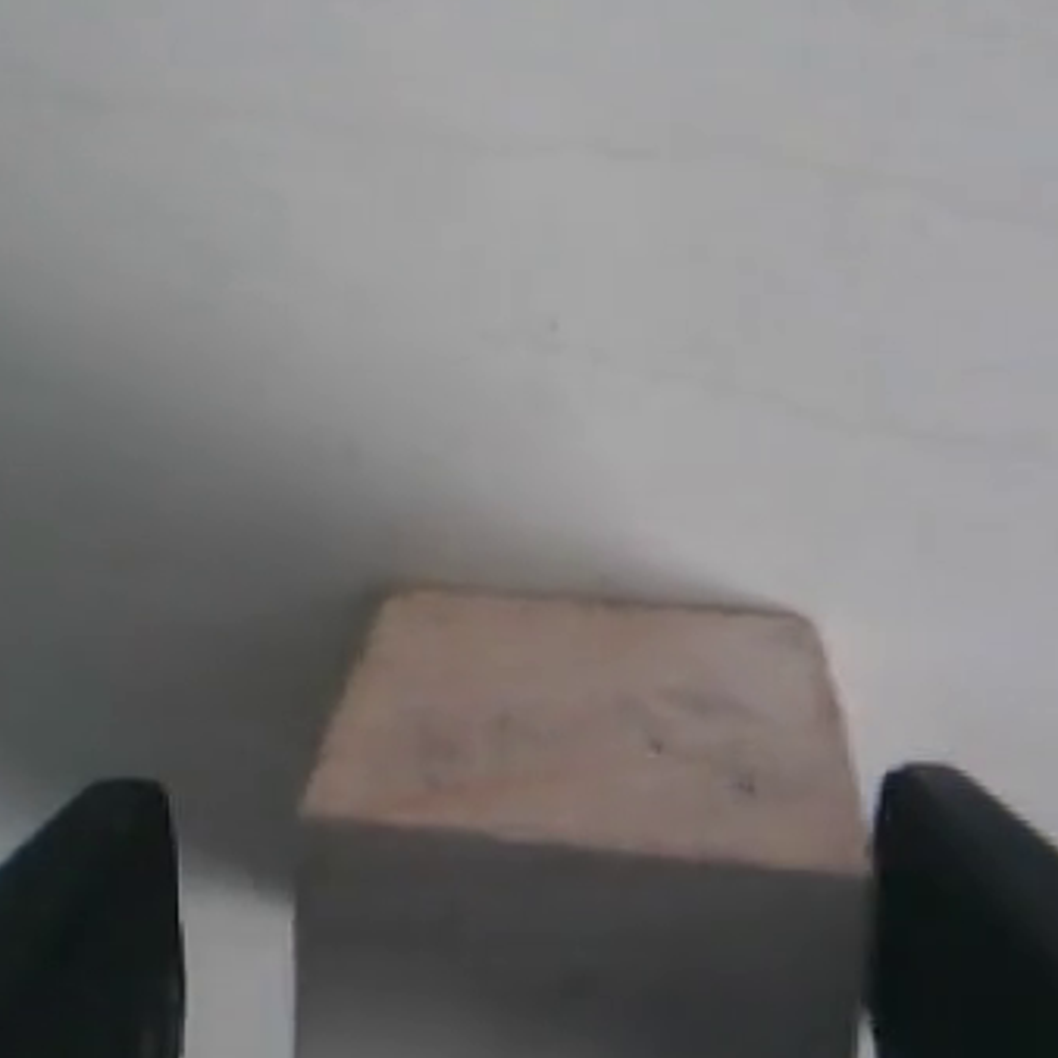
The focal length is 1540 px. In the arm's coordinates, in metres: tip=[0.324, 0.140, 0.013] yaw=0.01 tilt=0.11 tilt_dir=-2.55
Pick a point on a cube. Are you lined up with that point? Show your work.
Cube: at (590, 915)
Where the gripper would land: (525, 895)
Offset right in the picture: about 0.005 m
Offset up in the picture: about 0.009 m
Picture right, in the arm's axes = (cos(yaw), sin(yaw)) = (cos(0.01), sin(0.01)) = (1.000, 0.010)
Picture up, in the arm's axes = (-sin(yaw), cos(yaw)) = (-0.010, 1.000)
Move = offset right * picture right + offset up * picture up = 0.005 * (1.000, 0.010) + 0.009 * (-0.010, 1.000) = (0.005, 0.009) m
Goal = tip + move = (0.324, 0.140) + (0.005, 0.009) = (0.329, 0.149) m
Distance to move = sqrt(0.005^2 + 0.009^2) = 0.010 m
Lined up (within 0.02 m)? 0.010 < 0.02, so yes
